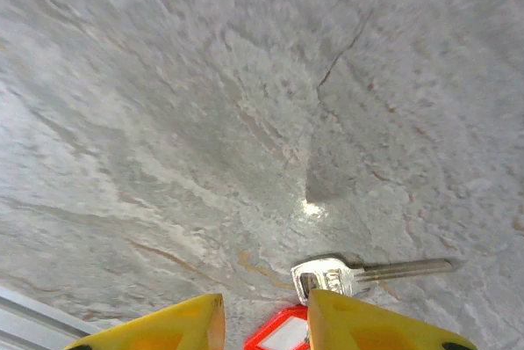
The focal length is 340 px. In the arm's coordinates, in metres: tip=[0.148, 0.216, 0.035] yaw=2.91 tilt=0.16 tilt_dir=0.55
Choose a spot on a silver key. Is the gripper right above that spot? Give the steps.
Silver key: pixel (328, 273)
Where the gripper would land: (274, 241)
Offset right in the picture ≈ 0.019 m
Offset up in the picture ≈ -0.013 m
Picture right, in the arm's axes = (cos(yaw), sin(yaw)) = (cos(2.91), sin(2.91)) = (-0.973, 0.230)
Picture up, in the arm's axes = (-sin(yaw), cos(yaw)) = (-0.230, -0.973)
Move = offset right × picture right + offset up × picture up = 0.019 × (-0.973, 0.230) + (-0.013) × (-0.230, -0.973) = (-0.015, 0.017) m
New position = tip + move = (0.148, 0.216) + (-0.015, 0.017) = (0.133, 0.233) m
Distance to move = √((-0.015)² + 0.017²) = 0.023 m
Lined up (within 0.02 m)? 0.023 ≥ 0.02, so no
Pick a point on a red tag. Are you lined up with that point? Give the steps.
Red tag: pixel (277, 342)
Where the gripper would land: (274, 241)
Offset right in the picture ≈ 0.001 m
Offset up in the picture ≈ -0.058 m
Picture right, in the arm's axes = (cos(yaw), sin(yaw)) = (cos(2.91), sin(2.91)) = (-0.973, 0.230)
Picture up, in the arm's axes = (-sin(yaw), cos(yaw)) = (-0.230, -0.973)
Move = offset right × picture right + offset up × picture up = 0.001 × (-0.973, 0.230) + (-0.058) × (-0.230, -0.973) = (0.012, 0.057) m
New position = tip + move = (0.148, 0.216) + (0.012, 0.057) = (0.160, 0.273) m
Distance to move = √(0.012² + 0.057²) = 0.058 m
Lined up (within 0.02 m)? 0.058 ≥ 0.02, so no
